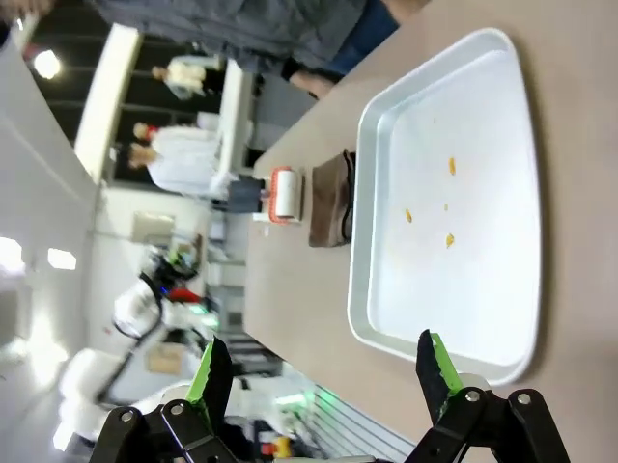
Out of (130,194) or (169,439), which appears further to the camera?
(130,194)

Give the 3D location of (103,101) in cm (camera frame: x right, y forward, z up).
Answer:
(-335.6, 479.2, 223.0)

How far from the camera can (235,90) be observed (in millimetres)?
1993

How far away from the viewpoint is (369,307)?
1.637 feet

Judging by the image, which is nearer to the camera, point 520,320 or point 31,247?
point 520,320

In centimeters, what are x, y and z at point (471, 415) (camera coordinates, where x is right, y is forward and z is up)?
(4.5, 8.3, -4.9)

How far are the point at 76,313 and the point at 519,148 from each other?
5.553m

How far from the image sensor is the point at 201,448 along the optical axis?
0.274 ft

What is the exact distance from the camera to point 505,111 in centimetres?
30.5

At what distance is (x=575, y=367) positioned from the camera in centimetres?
21.5

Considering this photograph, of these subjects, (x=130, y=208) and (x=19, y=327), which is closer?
(x=19, y=327)

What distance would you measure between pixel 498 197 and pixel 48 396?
443.4 centimetres

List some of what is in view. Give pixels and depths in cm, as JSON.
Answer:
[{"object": "silver tray", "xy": [521, 117], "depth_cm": 28.5}]

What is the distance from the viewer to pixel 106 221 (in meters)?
5.242

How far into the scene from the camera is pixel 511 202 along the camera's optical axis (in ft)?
0.982

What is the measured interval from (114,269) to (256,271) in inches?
203.48

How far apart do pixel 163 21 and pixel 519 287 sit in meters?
0.785

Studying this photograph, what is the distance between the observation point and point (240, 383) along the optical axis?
93.7 centimetres
